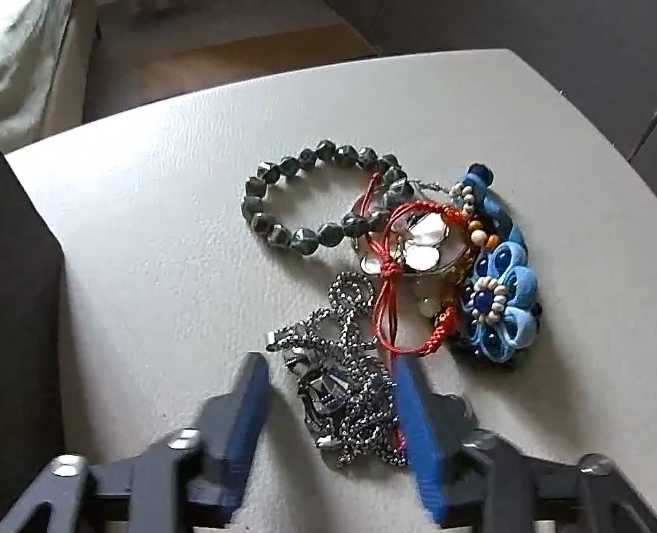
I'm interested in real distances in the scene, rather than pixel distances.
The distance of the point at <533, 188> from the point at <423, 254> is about nine centimetres.
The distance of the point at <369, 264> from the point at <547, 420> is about nine centimetres.
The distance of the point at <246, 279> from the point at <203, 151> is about seven centimetres.
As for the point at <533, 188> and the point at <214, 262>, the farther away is the point at <533, 188>.
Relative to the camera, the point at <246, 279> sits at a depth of fourteen centimetres.
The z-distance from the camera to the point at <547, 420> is twelve centimetres.
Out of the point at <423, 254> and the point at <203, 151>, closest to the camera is the point at <423, 254>.
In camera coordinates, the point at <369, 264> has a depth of fourteen centimetres.
